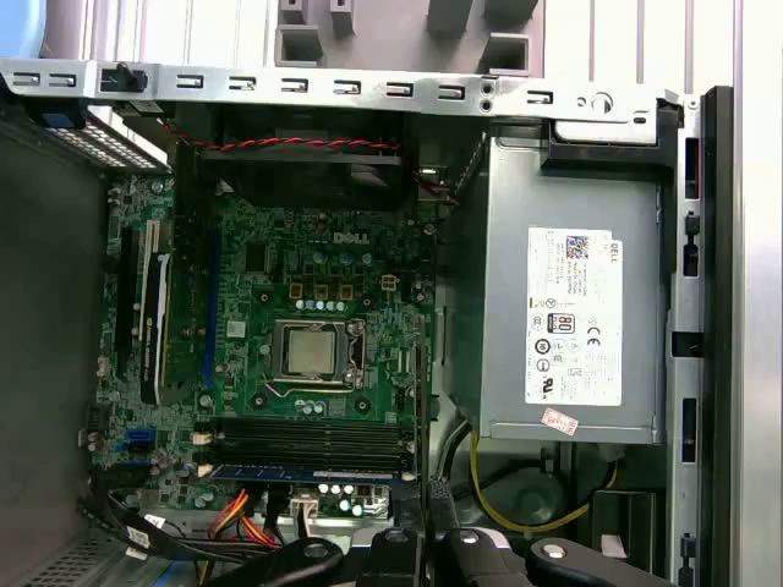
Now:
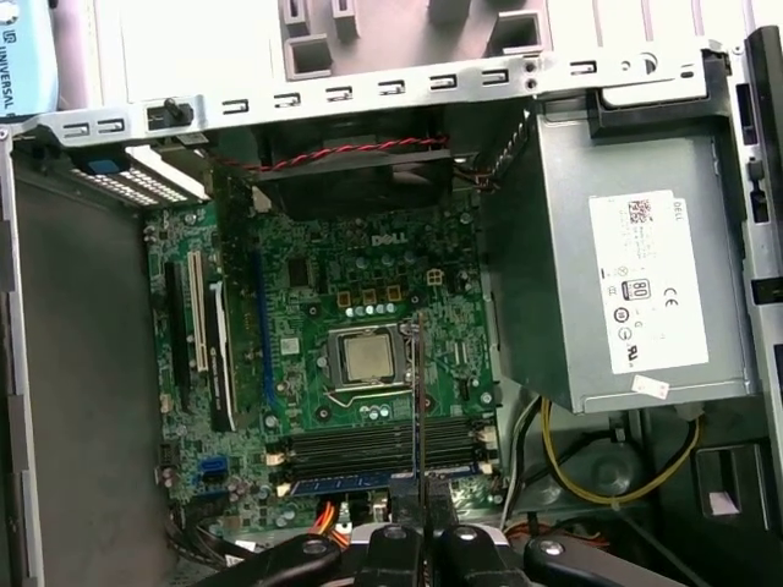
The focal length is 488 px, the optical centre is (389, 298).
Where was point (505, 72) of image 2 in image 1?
[462, 90]
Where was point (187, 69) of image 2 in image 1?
[180, 38]
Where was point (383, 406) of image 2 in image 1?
[319, 402]
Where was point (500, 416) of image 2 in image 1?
[434, 430]
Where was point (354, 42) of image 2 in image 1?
[349, 38]
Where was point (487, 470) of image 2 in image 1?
[410, 481]
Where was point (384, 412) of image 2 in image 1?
[319, 409]
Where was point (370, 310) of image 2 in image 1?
[320, 305]
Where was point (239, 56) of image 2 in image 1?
[233, 35]
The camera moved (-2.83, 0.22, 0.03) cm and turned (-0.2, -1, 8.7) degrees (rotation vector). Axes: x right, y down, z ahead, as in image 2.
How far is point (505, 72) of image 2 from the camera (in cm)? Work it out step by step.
Same point in image 1: (462, 90)
Lens distortion: small
Without the rotation = (462, 90) rotated by (0.2, 1, -8.7) degrees = (438, 78)
Shift in x = 438 − 505 = -67 px
Pixels from centre = 438 − 389 = 49 px
Depth = (focal length × move right − pixels from centre × move ahead) ÷ shift = (488 × (-2.83) − 49 × 0.03) ÷ (-67) = (-1381.04 − 1.47) ÷ (-67) = -1382.51 ÷ (-67) = 20.6 cm
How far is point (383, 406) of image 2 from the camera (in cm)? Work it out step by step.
Same point in image 1: (319, 402)
Lens distortion: small
Without the rotation = (319, 402) rotated by (0.2, 1, -8.7) degrees = (344, 409)
Shift in x = 344 − 383 = -39 px
Pixels from centre = 344 − 389 = -45 px
Depth = (focal length × move right − pixels from centre × move ahead) ÷ shift = (488 × (-2.83) − (-45) × 0.03) ÷ (-39) = (-1381.04 − (-1.35)) ÷ (-39) = -1379.69 ÷ (-39) = 35.4 cm
